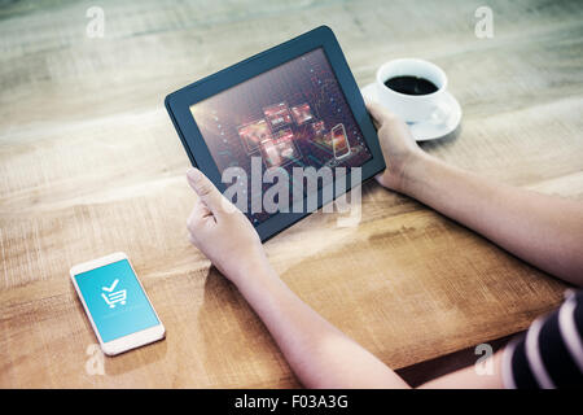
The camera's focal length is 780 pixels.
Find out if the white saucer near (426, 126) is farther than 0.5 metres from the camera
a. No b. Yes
b
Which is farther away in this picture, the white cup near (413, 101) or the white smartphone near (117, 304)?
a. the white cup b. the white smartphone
a
